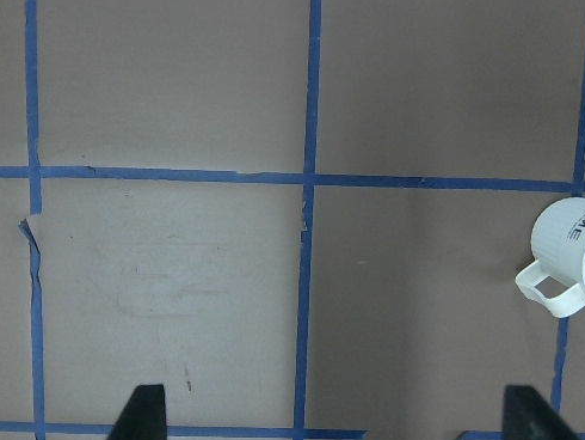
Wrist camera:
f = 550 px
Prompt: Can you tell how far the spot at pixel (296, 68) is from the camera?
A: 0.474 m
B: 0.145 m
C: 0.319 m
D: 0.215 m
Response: A

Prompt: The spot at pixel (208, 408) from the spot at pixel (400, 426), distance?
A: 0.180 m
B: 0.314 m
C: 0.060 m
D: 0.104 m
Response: A

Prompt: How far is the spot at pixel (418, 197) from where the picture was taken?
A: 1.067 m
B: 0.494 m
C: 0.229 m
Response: B

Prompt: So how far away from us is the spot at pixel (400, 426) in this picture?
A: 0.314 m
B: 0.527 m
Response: B

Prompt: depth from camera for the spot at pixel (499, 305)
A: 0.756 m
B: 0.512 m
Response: B

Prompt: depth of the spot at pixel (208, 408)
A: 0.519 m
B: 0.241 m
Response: A

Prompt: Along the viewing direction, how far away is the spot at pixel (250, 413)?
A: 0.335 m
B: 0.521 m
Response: B

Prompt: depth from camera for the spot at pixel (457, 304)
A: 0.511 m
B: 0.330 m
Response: A

